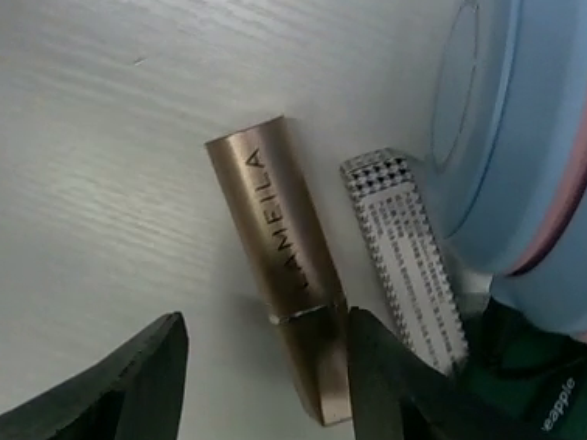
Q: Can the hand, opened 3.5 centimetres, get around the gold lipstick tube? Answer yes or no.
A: yes
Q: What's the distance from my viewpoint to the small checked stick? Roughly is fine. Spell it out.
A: sixteen centimetres
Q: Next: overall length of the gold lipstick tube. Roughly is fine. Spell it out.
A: eight centimetres
